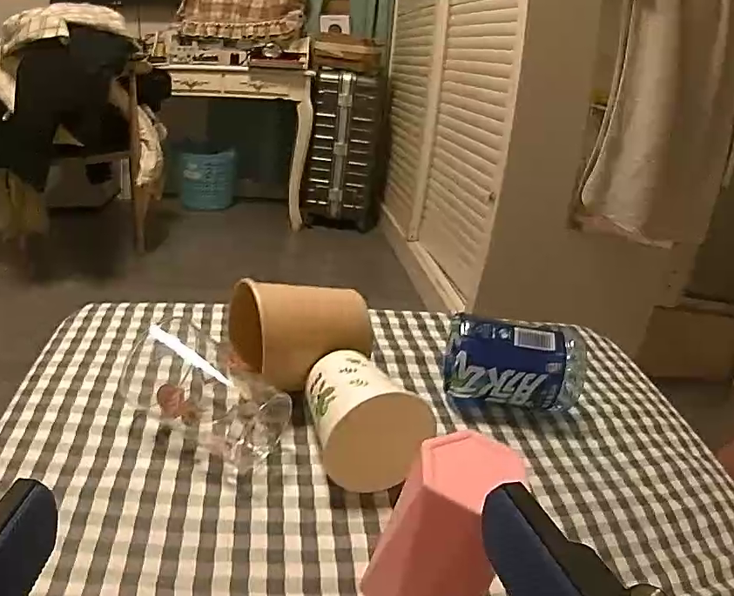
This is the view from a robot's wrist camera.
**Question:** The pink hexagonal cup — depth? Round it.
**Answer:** 20 cm

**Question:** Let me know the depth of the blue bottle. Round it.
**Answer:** 39 cm

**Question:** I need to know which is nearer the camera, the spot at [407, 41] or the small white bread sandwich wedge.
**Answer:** not in the image

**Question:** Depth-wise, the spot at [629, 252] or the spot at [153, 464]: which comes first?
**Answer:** the spot at [153, 464]

